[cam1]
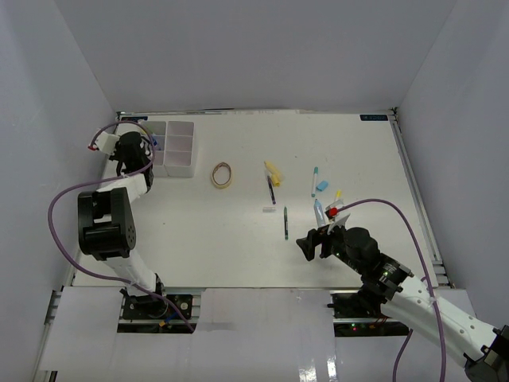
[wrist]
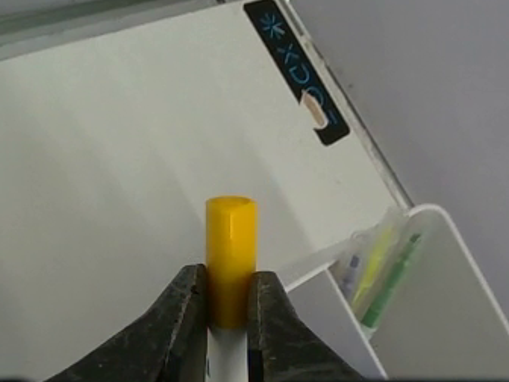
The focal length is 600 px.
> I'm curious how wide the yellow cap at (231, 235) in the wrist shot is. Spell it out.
one centimetre
